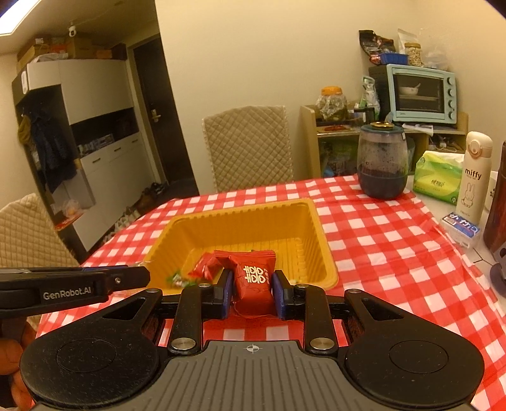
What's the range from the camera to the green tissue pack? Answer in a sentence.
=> The distance from the camera to the green tissue pack is 43.6 centimetres.
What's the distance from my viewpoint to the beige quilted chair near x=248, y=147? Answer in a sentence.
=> Seen from the camera, the beige quilted chair near x=248, y=147 lies at a depth of 117.9 centimetres.
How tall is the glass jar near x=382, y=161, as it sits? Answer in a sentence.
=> The glass jar near x=382, y=161 rises 15.8 centimetres from the table.
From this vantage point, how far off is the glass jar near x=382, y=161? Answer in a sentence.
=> The distance from the camera to the glass jar near x=382, y=161 comes out to 44.5 centimetres.
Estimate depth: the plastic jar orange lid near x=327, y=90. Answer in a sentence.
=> The estimated depth of the plastic jar orange lid near x=327, y=90 from the camera is 106.9 centimetres.
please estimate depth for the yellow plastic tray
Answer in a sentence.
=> Relative to the camera, the yellow plastic tray sits at a depth of 42.9 centimetres.
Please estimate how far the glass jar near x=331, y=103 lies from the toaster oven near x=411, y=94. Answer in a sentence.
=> The glass jar near x=331, y=103 and the toaster oven near x=411, y=94 are 44.7 centimetres apart.
